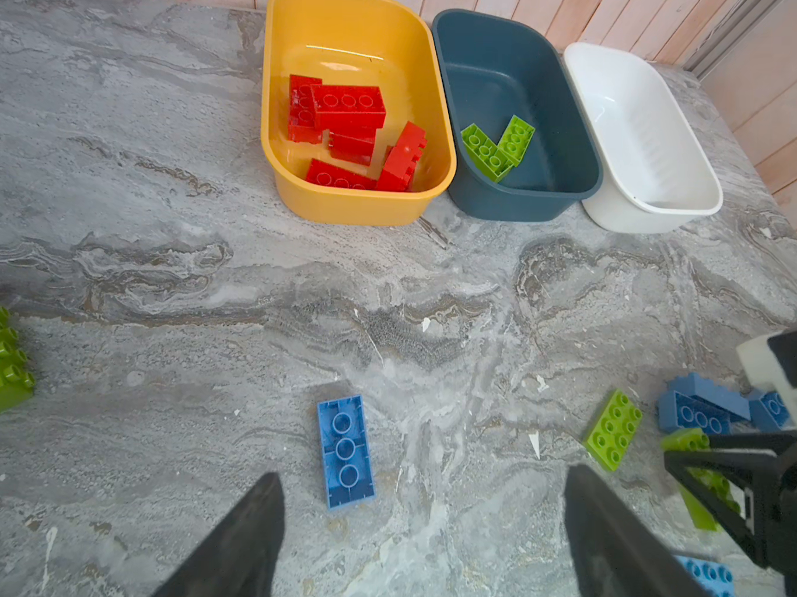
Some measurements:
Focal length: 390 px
Estimate the real-world distance between the blue lego at (x=349, y=477) and the lime green lego at (x=613, y=431). Round it. Answer: 0.23 m
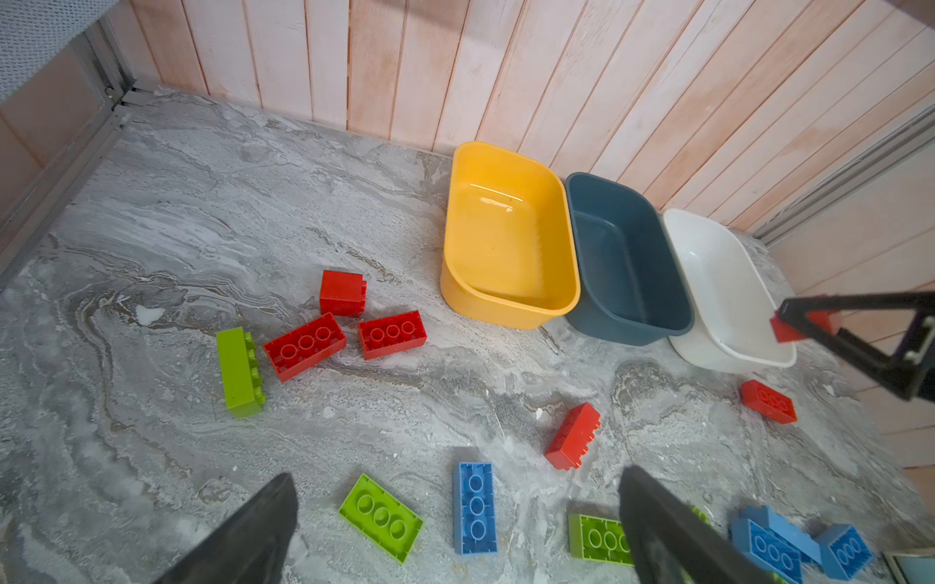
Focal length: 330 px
Estimate the real-world distance between the red lego at (x=566, y=451) and the yellow tub at (x=511, y=282). Round it. Answer: 0.20 m
